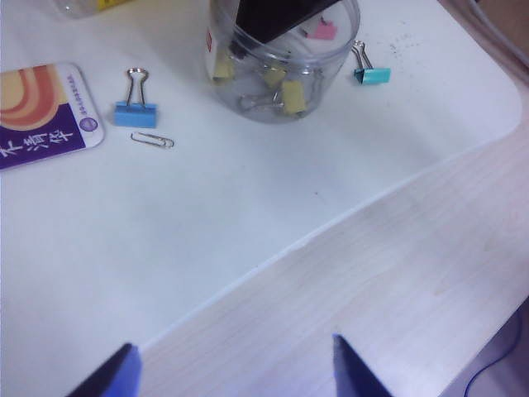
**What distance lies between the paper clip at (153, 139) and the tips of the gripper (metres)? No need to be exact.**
0.19 m

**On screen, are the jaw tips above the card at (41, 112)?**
no

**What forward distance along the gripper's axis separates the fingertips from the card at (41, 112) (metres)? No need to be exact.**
0.17 m

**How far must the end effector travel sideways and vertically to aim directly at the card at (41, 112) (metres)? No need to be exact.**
0.14 m left, then 0.01 m up

